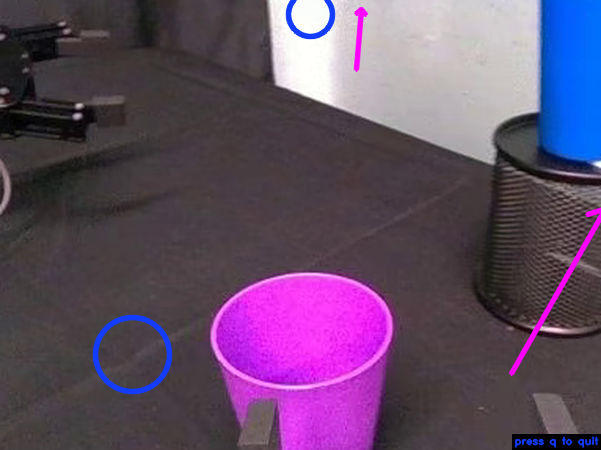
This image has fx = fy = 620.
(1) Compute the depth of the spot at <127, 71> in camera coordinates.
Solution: ~79.8 cm
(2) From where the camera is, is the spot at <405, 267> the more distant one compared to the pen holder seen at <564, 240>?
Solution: yes
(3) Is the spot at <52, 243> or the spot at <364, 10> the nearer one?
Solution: the spot at <52, 243>
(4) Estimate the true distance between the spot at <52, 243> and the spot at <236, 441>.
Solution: ~23.0 cm
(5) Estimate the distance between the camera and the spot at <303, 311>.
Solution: ~25.4 cm
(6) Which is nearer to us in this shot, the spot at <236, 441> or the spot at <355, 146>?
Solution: the spot at <236, 441>
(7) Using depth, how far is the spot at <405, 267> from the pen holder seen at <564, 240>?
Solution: ~11.5 cm
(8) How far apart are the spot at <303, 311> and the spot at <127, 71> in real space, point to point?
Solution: ~62.9 cm
